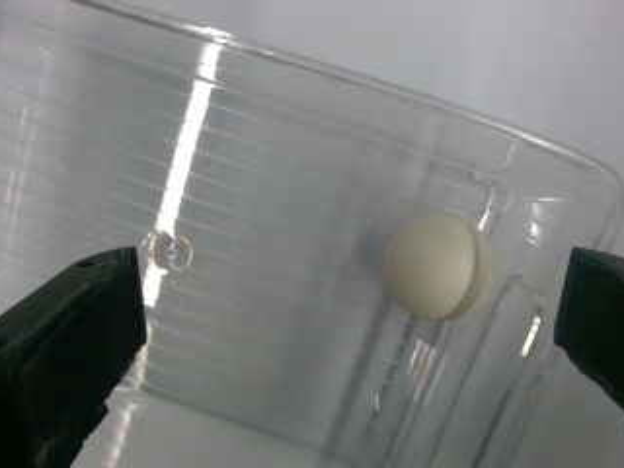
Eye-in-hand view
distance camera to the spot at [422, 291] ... 15 cm
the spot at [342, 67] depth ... 18 cm
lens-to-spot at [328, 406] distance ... 20 cm
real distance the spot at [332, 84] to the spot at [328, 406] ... 15 cm
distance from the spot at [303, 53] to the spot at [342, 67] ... 2 cm
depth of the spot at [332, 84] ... 18 cm
